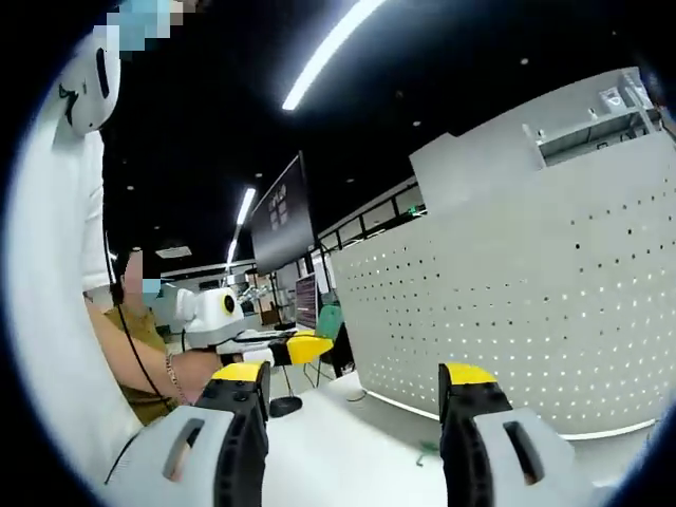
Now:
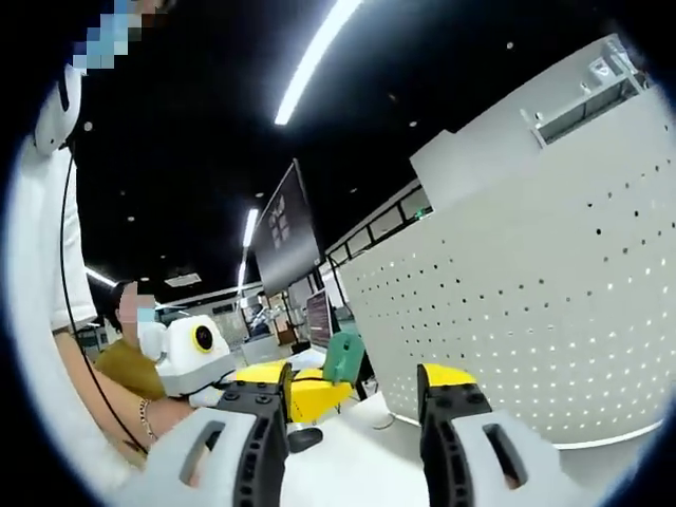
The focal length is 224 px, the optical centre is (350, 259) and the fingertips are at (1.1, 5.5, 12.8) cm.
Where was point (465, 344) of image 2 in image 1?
[444, 331]
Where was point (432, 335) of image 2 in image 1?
[414, 320]
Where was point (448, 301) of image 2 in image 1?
[432, 291]
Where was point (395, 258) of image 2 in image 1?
[386, 250]
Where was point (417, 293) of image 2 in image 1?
[403, 282]
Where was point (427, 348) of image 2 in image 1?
[408, 331]
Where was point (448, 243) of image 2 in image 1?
[436, 243]
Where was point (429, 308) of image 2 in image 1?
[413, 297]
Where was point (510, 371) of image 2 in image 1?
[490, 358]
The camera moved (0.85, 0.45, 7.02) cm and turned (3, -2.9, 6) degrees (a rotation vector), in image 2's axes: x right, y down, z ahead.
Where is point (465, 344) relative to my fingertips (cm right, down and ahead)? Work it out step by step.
Match in image 1: (444, 331)
Lens distortion: too large to triangulate
Estimated depth ≈ 25.1 cm
Right of the camera ≈ 15.0 cm
Down from the camera ≈ 11.2 cm
From the fingertips = (right, down, depth) − fingertips = (15.0, 11.2, 25.1) − (1.1, 5.5, 12.8) = (13.9, 5.7, 12.3) cm
Between the fingers? no
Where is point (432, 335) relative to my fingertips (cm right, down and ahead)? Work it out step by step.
Match in image 1: (414, 320)
Lens distortion: small
Corrected for the turn = (414, 320) rotated by (-3, 2.9, -6) degrees = (434, 326)
Shift in y = 326 − 335 = -9 px, too small to triangulate
Estimated depth ≈ 29.7 cm
Right of the camera ≈ 11.9 cm
Down from the camera ≈ 11.0 cm
From the fingertips = (right, down, depth) − fingertips = (11.9, 11.0, 29.7) − (1.1, 5.5, 12.8) = (10.8, 5.5, 16.9) cm
Between the fingers? no
